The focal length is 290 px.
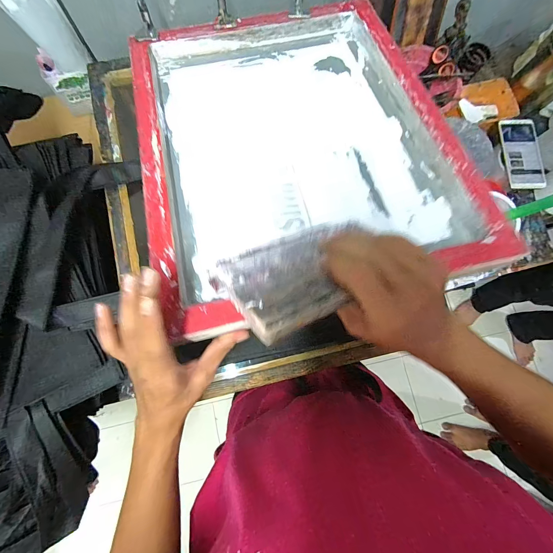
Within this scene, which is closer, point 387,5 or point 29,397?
point 29,397

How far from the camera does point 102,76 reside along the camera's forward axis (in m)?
0.489

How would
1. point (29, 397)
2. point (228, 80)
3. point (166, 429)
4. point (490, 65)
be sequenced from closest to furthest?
point (166, 429) → point (29, 397) → point (228, 80) → point (490, 65)

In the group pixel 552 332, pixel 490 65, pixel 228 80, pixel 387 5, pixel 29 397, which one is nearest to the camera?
pixel 29 397

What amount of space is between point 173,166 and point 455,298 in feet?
4.566

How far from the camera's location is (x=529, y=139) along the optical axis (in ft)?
2.073

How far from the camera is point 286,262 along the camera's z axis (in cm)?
24.6

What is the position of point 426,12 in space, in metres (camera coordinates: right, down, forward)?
(0.298, -0.529, 0.590)

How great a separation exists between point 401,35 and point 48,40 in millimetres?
677

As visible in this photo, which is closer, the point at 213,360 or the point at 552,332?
the point at 213,360

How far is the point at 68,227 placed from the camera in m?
0.394

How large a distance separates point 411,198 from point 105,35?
0.661 meters

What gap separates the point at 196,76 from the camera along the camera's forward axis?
475 mm

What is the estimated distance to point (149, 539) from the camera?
28.0cm

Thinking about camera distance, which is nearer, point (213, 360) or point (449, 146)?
point (213, 360)

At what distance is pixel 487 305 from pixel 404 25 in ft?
3.875

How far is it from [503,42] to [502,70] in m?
0.141

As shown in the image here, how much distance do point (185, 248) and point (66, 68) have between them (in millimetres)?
510

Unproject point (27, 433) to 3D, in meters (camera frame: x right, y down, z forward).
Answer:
(-0.329, 0.206, 0.363)

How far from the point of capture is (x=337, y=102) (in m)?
0.459

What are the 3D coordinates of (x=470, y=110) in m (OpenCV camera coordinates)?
(0.445, -0.382, 0.682)

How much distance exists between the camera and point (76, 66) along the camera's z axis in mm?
549

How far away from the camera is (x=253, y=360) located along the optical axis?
1.446 ft
